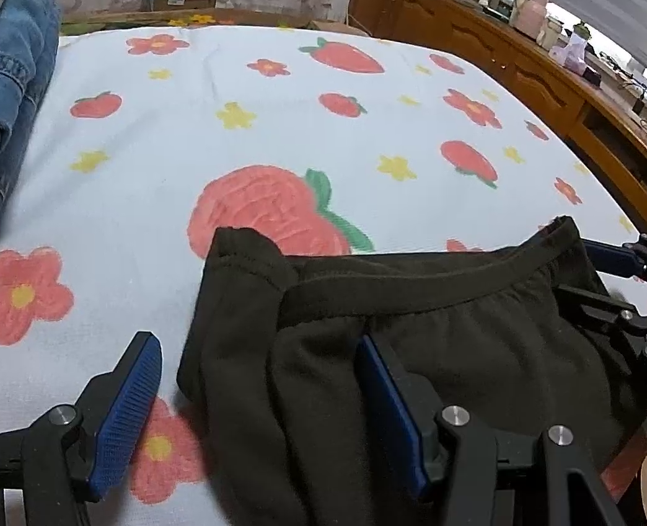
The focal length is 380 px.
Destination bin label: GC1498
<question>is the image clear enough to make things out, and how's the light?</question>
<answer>Yes, it's evenly lit and the main items are reasonably sharp.</answer>
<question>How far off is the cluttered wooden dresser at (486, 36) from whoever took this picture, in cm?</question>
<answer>130.3 centimetres</answer>
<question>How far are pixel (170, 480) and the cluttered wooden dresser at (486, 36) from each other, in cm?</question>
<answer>173.6 centimetres</answer>
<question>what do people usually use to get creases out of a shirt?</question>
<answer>An iron or a steamer</answer>
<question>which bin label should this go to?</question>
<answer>GC1498</answer>
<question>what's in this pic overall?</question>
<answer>Black grippers with blue pads are at a dark garment lying on a white fabric surface printed with flowers and fruit, with wooden furniture behind.</answer>
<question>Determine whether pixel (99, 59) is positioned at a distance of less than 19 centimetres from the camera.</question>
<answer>nope</answer>
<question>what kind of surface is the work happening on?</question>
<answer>A white fabric-covered surface with a print of red flowers, fruit and small yellow flowers.</answer>
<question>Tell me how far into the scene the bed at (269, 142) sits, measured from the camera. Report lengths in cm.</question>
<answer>21.9 centimetres</answer>
